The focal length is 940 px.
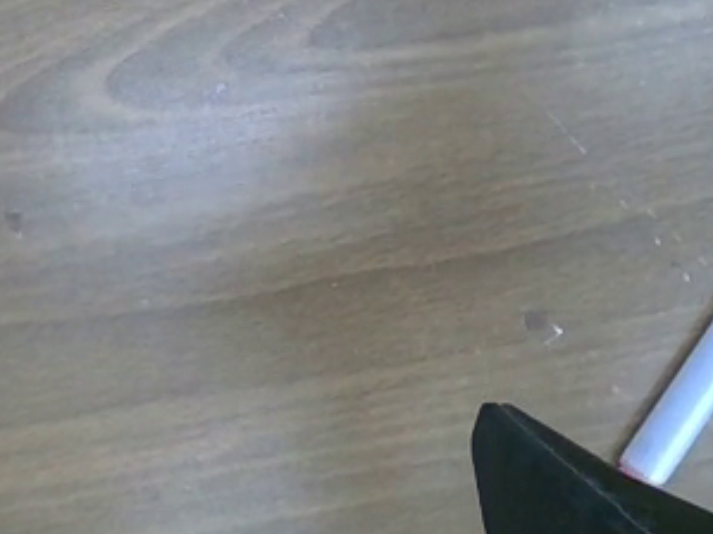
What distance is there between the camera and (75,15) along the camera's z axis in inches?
9.99

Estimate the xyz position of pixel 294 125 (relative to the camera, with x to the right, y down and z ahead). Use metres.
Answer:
(-0.017, -0.039, 0.258)

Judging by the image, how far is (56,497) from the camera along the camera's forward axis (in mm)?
272

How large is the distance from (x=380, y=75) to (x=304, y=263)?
5.5 cm

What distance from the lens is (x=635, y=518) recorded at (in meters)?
0.098

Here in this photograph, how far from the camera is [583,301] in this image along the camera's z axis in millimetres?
264

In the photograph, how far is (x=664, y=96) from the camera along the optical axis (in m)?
0.257

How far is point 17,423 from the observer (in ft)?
0.884

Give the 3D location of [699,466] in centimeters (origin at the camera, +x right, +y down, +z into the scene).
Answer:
(9.5, 5.6, 27.0)

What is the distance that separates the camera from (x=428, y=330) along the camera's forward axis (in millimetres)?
265

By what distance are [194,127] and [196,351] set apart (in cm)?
6.4

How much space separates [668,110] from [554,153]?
1.22 inches

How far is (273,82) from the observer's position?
256mm

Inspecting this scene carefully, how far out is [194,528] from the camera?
273mm

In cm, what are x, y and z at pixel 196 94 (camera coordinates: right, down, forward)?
(-4.4, -4.8, 25.7)

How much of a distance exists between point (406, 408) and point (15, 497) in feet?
0.398

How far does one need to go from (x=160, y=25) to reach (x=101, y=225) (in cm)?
5.8
